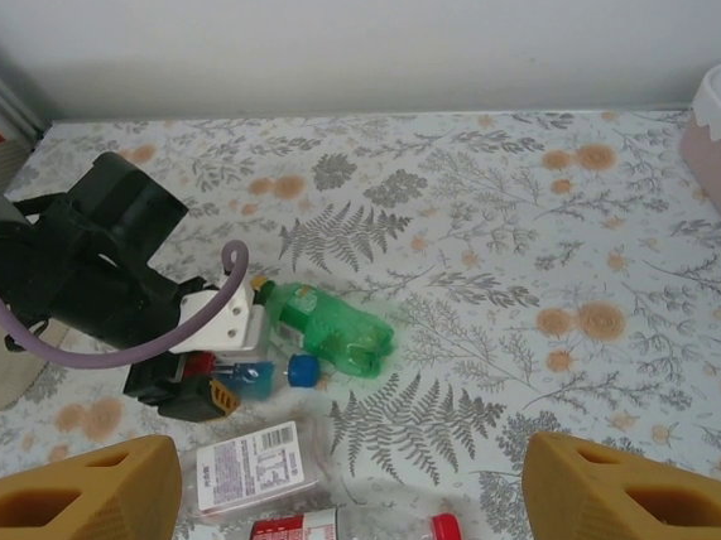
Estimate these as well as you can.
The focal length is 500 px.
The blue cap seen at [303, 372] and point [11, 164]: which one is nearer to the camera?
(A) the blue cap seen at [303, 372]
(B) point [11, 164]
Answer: A
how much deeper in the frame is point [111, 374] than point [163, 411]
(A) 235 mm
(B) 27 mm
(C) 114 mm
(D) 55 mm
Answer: C
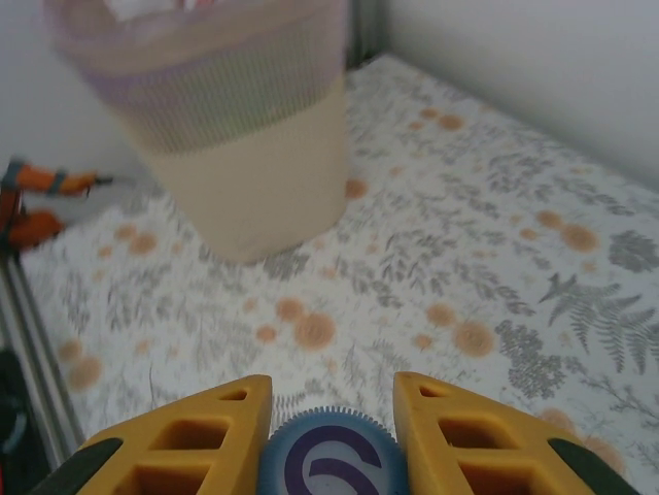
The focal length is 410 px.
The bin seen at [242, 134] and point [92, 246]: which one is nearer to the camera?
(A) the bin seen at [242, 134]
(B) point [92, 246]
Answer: A
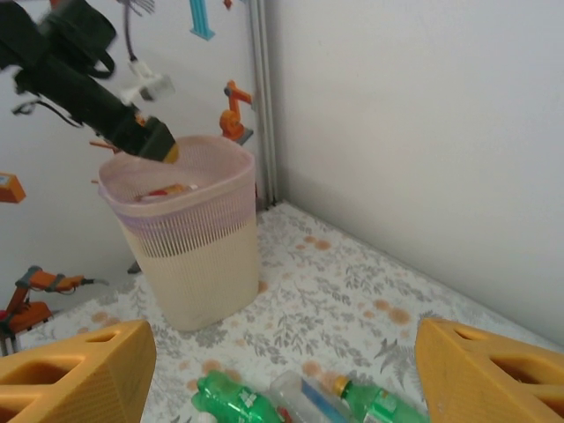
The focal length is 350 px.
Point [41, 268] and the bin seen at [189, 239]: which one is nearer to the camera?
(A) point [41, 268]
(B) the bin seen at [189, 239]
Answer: B
